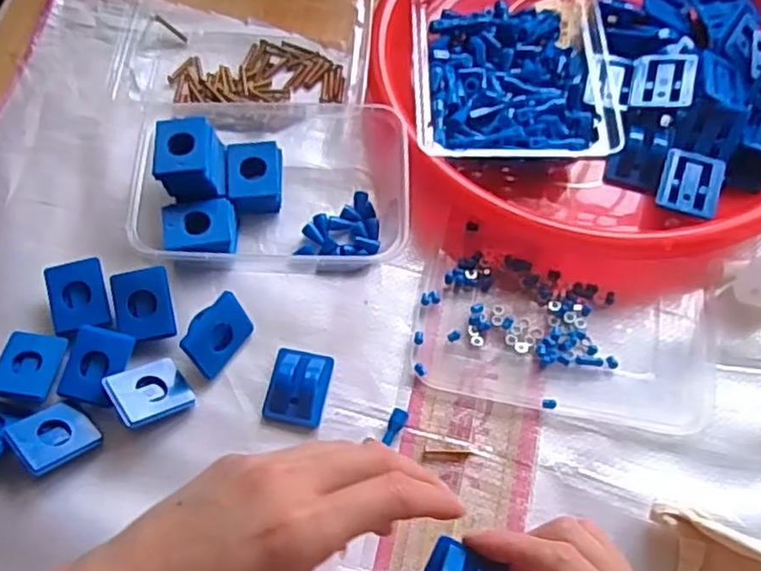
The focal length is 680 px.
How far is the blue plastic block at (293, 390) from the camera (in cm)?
39.5
